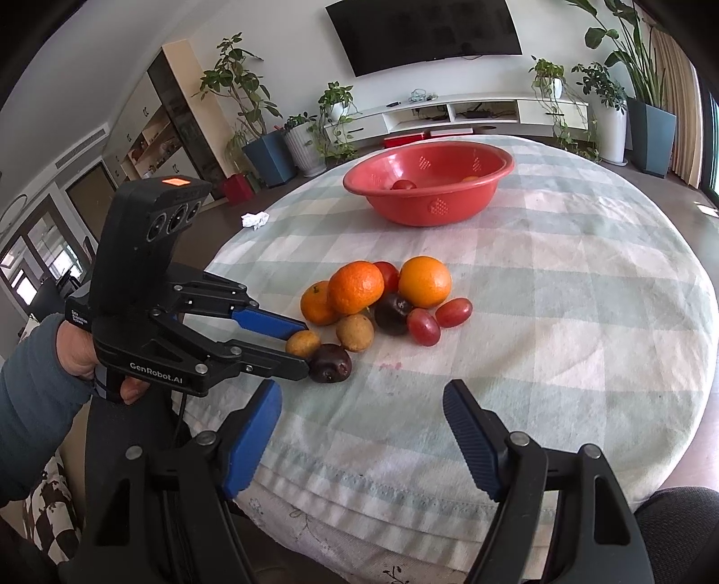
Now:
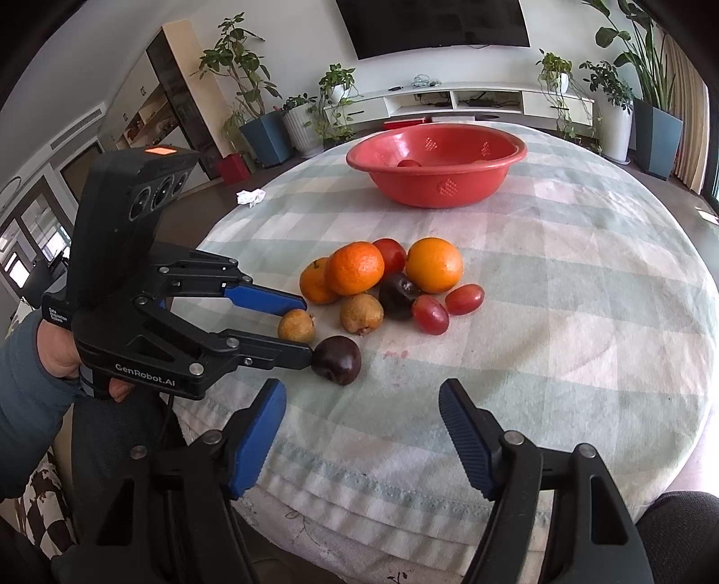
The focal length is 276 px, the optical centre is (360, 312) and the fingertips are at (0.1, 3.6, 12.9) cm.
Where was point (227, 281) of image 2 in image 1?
[235, 304]
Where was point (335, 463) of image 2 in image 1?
[335, 466]
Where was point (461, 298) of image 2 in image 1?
[450, 312]
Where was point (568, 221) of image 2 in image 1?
[557, 231]
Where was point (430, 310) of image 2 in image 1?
[423, 322]
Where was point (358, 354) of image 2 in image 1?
[350, 360]
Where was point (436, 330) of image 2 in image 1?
[428, 341]
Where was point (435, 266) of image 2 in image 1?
[424, 283]
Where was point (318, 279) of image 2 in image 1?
[319, 300]
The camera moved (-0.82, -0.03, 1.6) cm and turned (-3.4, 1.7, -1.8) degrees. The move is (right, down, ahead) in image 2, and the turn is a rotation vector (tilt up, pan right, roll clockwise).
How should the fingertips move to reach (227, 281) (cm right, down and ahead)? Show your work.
Match in image 1: (235, 304)
Lens distortion: small
Without the rotation = (235, 304) rotated by (3.4, -1.7, 1.8) degrees = (225, 283)
Shift in x = 225 - 227 = -2 px, too small to triangulate
Depth ~ 17.9 cm
Right of the camera ~ -9.5 cm
Down from the camera ~ -2.2 cm
Offset = (right, down, depth) - fingertips = (-9.5, -2.2, 17.9) - (0.1, 3.6, 12.9) = (-9.6, -5.8, 5.0) cm
Between the fingers? no
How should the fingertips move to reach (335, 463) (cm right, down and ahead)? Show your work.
Match in image 1: (335, 466)
Lens distortion: large, but it has little effect on this depth
Without the rotation = (335, 466) rotated by (3.4, -1.7, 1.8) degrees = (323, 445)
Shift in y = 445 - 463 = -18 px
Pixels from centre = 445 - 312 = 133 px
Depth = (focal length * move down - pixels from centre * move ahead) / shift = (276 * (-0.03) - 133 * 1.6) / (-18) = (-8.28 - 212.8) / (-18) = -221.08 / (-18) = 12.3 cm
Right of the camera ~ -1.2 cm
Down from the camera ~ 7.6 cm
Offset = (right, down, depth) - fingertips = (-1.2, 7.6, 12.3) - (0.1, 3.6, 12.9) = (-1.3, 4.0, -0.6) cm
Between the fingers? no
